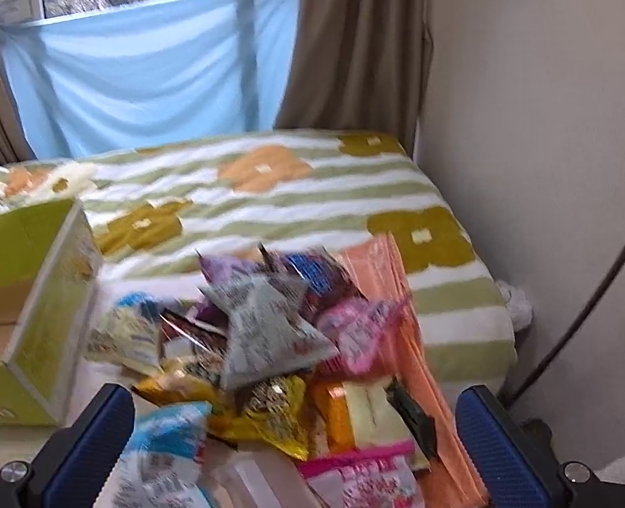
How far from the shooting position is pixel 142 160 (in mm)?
1235

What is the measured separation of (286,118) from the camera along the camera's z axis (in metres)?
1.473

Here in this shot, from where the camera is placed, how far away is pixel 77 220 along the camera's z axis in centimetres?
44.8

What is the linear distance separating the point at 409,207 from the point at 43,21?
163.7 cm

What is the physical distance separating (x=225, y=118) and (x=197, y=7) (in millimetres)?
520

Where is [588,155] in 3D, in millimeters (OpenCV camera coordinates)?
(575, -213, 636)

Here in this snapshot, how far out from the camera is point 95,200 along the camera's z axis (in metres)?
1.074

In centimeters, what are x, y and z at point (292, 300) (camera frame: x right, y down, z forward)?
(-1.9, 4.5, 37.5)

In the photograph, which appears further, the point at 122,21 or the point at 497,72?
the point at 122,21

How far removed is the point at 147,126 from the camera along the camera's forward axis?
1.533 metres

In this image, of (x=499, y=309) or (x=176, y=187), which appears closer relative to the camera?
(x=499, y=309)

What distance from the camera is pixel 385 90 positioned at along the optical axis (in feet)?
4.673

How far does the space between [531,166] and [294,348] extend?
31.71 inches

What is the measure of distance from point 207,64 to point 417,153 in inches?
36.82

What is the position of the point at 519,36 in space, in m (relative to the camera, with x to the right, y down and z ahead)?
(0.532, -0.559, 0.767)

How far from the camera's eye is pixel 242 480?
0.933 ft

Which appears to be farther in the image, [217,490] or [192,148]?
[192,148]

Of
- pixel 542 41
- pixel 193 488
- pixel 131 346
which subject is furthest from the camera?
pixel 542 41

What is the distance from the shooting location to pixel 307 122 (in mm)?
1515

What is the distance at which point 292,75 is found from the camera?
1.325 meters

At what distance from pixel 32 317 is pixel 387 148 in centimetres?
120.1

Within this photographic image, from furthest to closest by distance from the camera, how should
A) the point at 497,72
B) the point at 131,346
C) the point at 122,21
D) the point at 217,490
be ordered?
the point at 122,21, the point at 497,72, the point at 131,346, the point at 217,490

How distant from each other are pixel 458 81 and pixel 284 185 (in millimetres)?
670
